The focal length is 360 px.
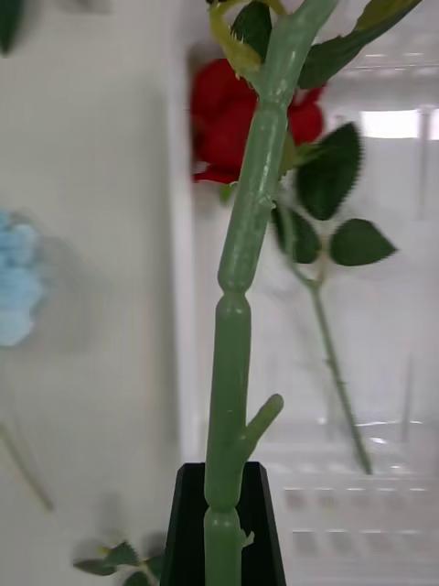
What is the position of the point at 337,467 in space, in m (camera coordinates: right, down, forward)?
(0.098, 0.138, 0.285)

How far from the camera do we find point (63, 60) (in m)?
0.262

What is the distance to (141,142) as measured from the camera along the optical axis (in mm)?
267

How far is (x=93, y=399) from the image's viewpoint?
11.92 inches

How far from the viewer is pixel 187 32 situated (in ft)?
0.832

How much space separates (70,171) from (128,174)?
0.148ft

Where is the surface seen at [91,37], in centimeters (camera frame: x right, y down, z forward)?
(-8.9, -18.6, 25.8)

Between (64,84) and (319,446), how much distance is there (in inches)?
13.34

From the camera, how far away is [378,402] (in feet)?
0.899

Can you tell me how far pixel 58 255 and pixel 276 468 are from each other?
0.246 meters

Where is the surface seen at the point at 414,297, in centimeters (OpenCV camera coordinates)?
(14.9, 0.2, 26.5)

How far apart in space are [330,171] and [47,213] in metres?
0.213

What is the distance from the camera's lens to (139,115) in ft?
0.868

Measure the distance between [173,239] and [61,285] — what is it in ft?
0.340

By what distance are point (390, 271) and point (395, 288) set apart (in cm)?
1.4

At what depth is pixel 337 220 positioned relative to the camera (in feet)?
0.846

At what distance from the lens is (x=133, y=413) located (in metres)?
0.303

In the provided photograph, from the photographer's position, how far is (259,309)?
0.908ft
